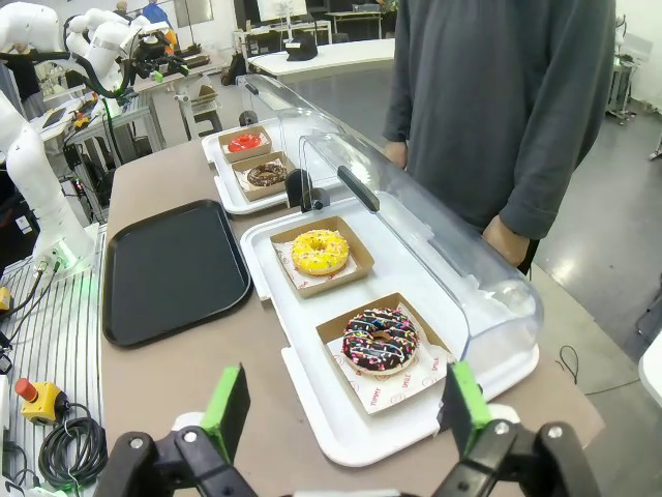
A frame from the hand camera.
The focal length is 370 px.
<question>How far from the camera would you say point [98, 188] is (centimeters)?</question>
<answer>Roughly 232.3 centimeters.</answer>
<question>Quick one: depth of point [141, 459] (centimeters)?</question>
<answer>Depth: 8.1 centimeters.</answer>
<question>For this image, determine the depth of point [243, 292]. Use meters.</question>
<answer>Roughly 0.577 meters from the viewpoint.</answer>
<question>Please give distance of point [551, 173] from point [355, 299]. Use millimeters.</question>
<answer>I'd say 370 millimeters.</answer>
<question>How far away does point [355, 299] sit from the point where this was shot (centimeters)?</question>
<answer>About 54.7 centimeters.</answer>
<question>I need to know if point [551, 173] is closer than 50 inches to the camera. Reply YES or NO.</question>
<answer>YES</answer>
